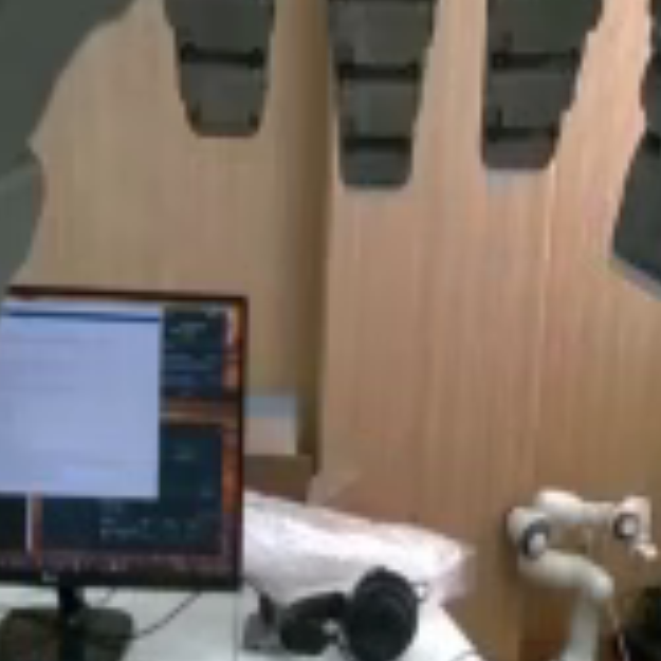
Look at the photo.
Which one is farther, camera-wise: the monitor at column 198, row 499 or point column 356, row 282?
Point column 356, row 282 is further.

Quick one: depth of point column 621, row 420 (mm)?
Roughly 2833 mm from the viewpoint.

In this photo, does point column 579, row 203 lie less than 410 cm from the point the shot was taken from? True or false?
True.

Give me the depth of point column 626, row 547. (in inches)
Roughly 102.8 in from the viewpoint.

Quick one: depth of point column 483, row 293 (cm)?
263.8 cm from the camera.

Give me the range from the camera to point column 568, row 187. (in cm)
Roughly 276.4 cm from the viewpoint.

